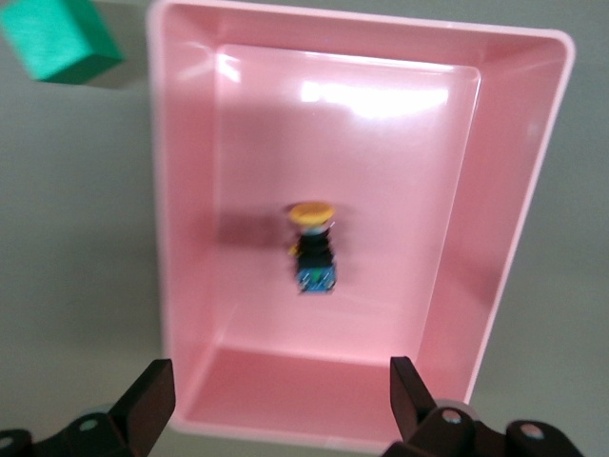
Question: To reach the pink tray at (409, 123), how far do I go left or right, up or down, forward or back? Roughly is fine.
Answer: 10cm right, 13cm up and 16cm forward

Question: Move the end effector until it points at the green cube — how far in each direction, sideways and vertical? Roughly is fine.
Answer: 16cm left and 18cm up

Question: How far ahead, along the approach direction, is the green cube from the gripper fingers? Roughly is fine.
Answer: 12cm

